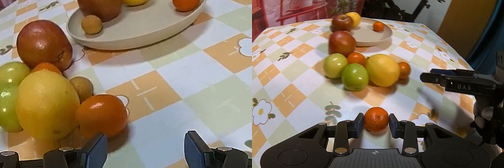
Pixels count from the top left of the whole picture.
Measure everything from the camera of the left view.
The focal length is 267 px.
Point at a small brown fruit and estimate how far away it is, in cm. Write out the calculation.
Location: (91, 24)
Endpoints: (80, 25), (102, 25)
Size in pixels = 102 − 80 = 22 px
Real size ≈ 3.0 cm
Distance from the camera = focal length × real size ÷ size in pixels = 267 × 3.0 ÷ 22 = 36.4 cm
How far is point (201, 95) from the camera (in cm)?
22.7
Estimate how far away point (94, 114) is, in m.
0.192
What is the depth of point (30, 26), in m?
0.280
